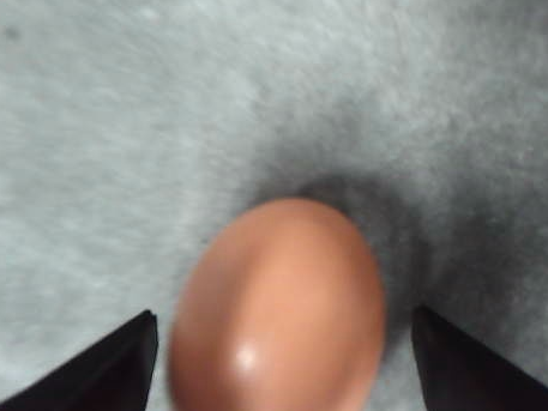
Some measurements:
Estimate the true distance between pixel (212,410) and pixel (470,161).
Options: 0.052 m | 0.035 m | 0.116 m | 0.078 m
0.078 m
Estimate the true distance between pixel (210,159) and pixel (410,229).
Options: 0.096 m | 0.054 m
0.054 m
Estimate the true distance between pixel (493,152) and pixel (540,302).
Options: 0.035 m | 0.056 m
0.035 m
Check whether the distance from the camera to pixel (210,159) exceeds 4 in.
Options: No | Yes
Yes
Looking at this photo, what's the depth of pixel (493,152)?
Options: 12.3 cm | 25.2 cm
12.3 cm
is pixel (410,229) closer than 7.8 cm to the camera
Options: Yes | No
No
